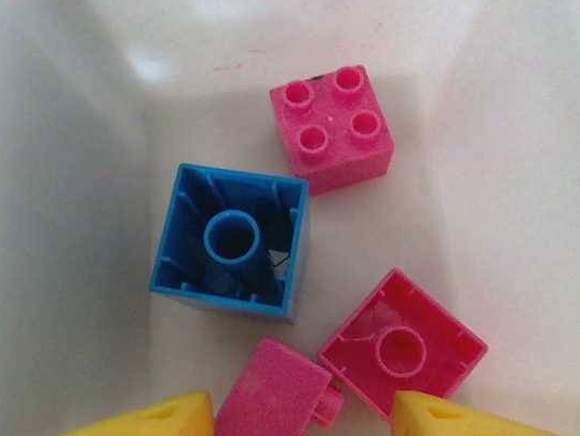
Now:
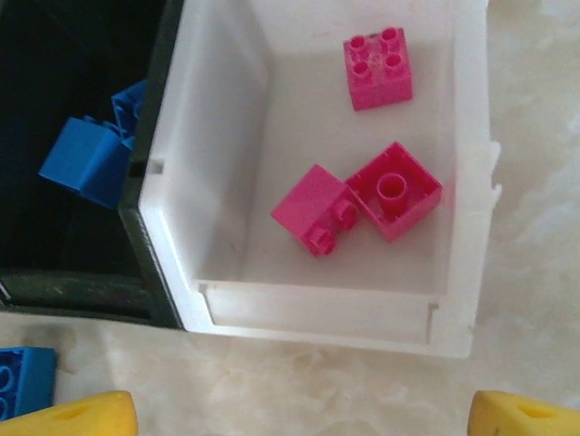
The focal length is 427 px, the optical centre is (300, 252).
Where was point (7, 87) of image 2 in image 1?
out of view
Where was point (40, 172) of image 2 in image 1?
out of view
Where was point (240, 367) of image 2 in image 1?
out of view
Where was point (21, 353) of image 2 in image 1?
out of view
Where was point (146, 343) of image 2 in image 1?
out of view
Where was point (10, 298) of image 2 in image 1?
out of view
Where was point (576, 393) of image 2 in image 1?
out of view
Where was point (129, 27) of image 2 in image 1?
out of view
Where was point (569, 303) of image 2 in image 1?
out of view
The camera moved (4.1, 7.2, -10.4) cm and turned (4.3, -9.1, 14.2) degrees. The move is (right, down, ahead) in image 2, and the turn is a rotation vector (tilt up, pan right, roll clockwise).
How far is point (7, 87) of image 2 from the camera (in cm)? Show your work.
Same point in image 1: out of view, so can't triangulate
Estimated depth ≈ 22.3 cm
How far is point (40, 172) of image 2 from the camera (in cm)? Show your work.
Same point in image 1: out of view, so can't triangulate
Estimated depth ≈ 23.9 cm
